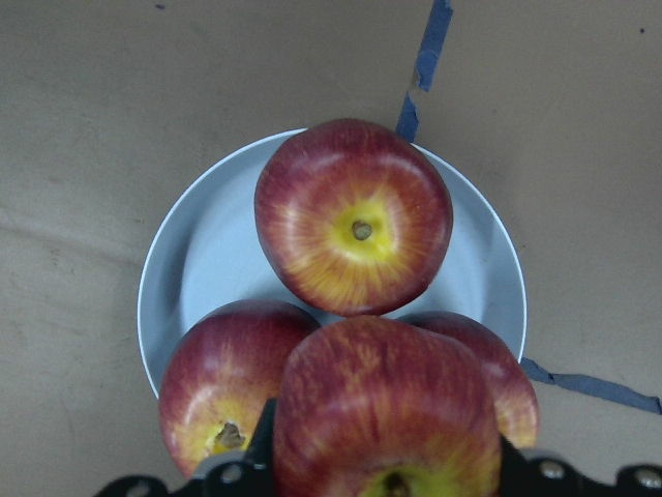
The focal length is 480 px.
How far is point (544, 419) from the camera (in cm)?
25.5
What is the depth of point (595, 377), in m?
0.251
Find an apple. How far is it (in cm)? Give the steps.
Pixel: (355, 209)
Opposite edges: (280, 145), (423, 289)
Apparent span = sqrt((423 - 280)^2 + (289 - 145)^2) = 203 px
Real span: about 7.5 cm
Distance = focal length * real span / apparent span = 480 * 7.5 / 203 = 17.7 cm
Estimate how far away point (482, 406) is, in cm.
11.6
